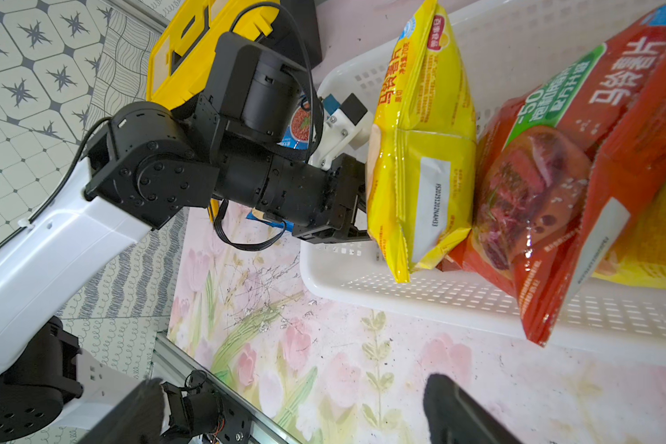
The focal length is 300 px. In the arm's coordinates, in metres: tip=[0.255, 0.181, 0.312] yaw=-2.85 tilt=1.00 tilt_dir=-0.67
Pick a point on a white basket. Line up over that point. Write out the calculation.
White basket: at (522, 34)
Where the gripper would land: (486, 345)
Offset right in the image ≈ 0.085 m
Offset up in the image ≈ 0.261 m
Image right, in the arm's axes = (cos(yaw), sin(yaw)) = (cos(-2.85), sin(-2.85)) = (-0.958, -0.287)
Image up, in the arm's axes = (-sin(yaw), cos(yaw)) = (0.287, -0.958)
Move = offset right × image right + offset up × image up = 0.085 × (-0.958, -0.287) + 0.261 × (0.287, -0.958) = (-0.007, -0.274) m
New position = tip + move = (0.255, 0.181) + (-0.007, -0.274) = (0.248, -0.093) m
Length of the move = √((-0.007)² + (-0.274)²) = 0.274 m
Lined up before the move (within 0.02 m)? 0.274 ≥ 0.02, so no
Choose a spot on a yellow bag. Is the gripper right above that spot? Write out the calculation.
Yellow bag: at (421, 160)
Where the gripper would land: (486, 345)
Offset right in the image ≈ 0.018 m, ignoring height (the point only appears left of the landing spot because of the viewpoint)
Offset up in the image ≈ 0.112 m
Image right, in the arm's axes = (cos(yaw), sin(yaw)) = (cos(-2.85), sin(-2.85)) = (-0.958, -0.287)
Image up, in the arm's axes = (-sin(yaw), cos(yaw)) = (0.287, -0.958)
Move = offset right × image right + offset up × image up = 0.018 × (-0.958, -0.287) + 0.112 × (0.287, -0.958) = (0.015, -0.112) m
New position = tip + move = (0.255, 0.181) + (0.015, -0.112) = (0.270, 0.069) m
Length of the move = √(0.015² + (-0.112)²) = 0.113 m
Lined up (within 0.02 m)? 0.113 ≥ 0.02, so no
